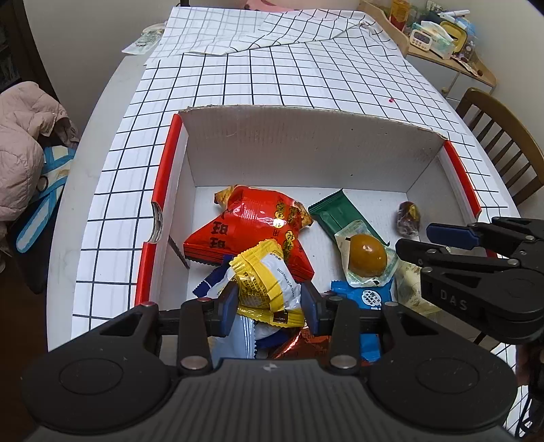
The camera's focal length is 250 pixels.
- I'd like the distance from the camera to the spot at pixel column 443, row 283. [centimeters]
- 11.5 cm
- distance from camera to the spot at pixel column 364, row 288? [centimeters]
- 22.3 cm
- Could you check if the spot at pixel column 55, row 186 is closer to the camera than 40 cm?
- no
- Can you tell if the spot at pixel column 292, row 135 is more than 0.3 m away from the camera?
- no
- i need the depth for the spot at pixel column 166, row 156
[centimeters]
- 17.2 cm
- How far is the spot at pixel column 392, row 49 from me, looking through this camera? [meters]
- 0.563 m
